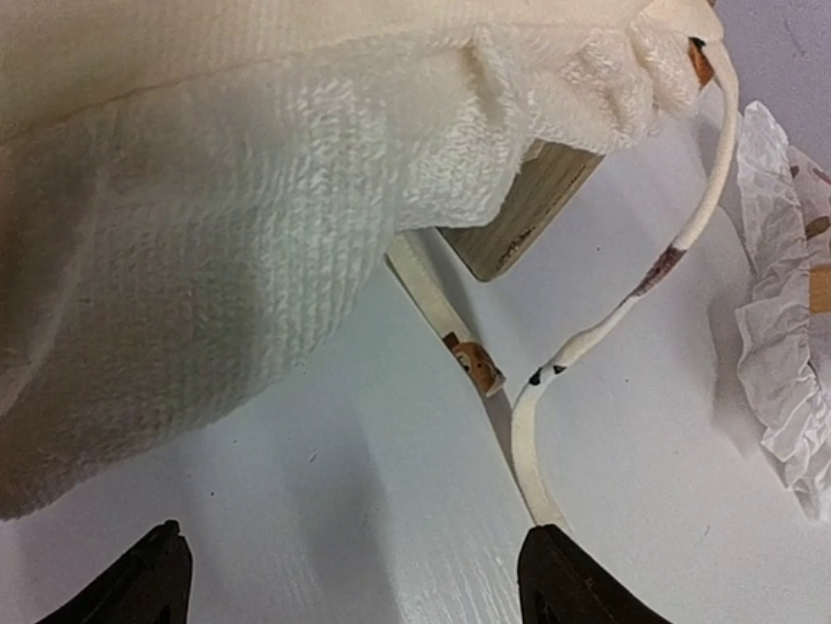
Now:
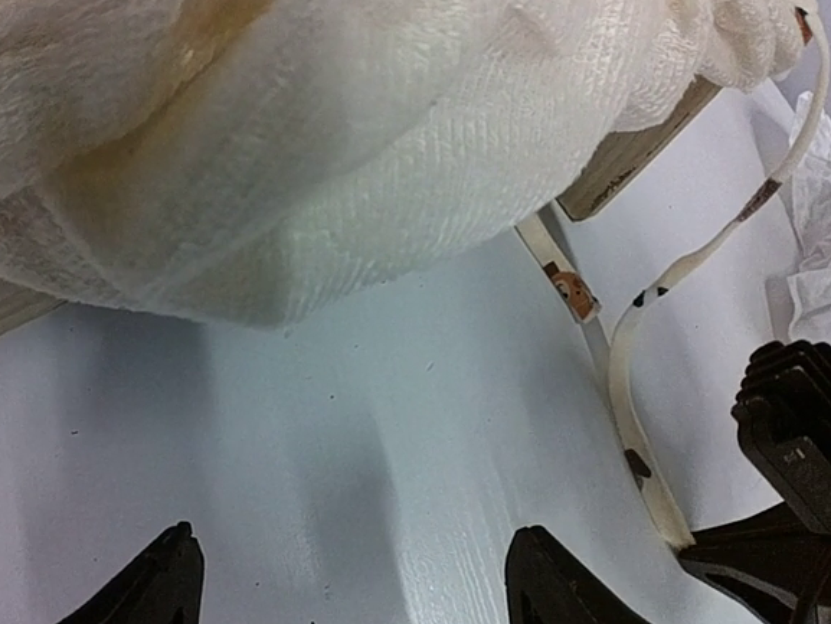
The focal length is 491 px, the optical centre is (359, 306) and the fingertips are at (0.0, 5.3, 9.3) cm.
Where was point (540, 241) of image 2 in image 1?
[439, 310]
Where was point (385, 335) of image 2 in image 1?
[267, 427]
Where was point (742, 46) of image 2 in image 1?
[608, 102]
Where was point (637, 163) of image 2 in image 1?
[536, 222]
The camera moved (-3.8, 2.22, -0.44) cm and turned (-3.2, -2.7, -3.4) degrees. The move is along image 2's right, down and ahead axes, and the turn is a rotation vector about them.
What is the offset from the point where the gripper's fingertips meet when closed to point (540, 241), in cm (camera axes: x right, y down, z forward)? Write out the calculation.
Match in image 1: (439, 310)
Lens distortion: too large to triangulate
Estimated depth: about 21.3 cm
Right of the camera: about 8.3 cm
Down from the camera: about -3.0 cm
Offset = (right, down, depth) - fingertips = (8.3, -3.0, 21.3) - (0.0, 5.3, 9.3) = (8.3, -8.3, 12.0) cm
Would the fingertips close on that exact spot? no
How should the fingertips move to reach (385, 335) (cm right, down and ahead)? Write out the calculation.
Match in image 1: (267, 427)
Lens distortion: small
Corrected for the turn = (267, 427) rotated by (3.2, 2.7, 3.4) degrees = (286, 393)
Shift in x = 286 - 385 = -99 px
Pixels from centre = 286 - 359 = -73 px
Depth = (focal length * move right - pixels from centre * move ahead) / shift = (491 * (-3.8) - (-73) * (-0.44)) / (-99) = (-1865.8 - 32.12) / (-99) = -1897.92 / (-99) = 19.2 cm
Right of the camera = (x - centre x) * depth / focal length = (385 - 359) * 19.2 / 491 = 1.0 cm
Down from the camera = (y - centre y) * depth / focal length = (335 - 306) * 19.2 / 491 = 1.1 cm
Offset = (right, down, depth) - fingertips = (1.0, 1.1, 19.2) - (0.0, 5.3, 9.3) = (1.0, -4.2, 9.9) cm
Would the fingertips close on that exact spot? no
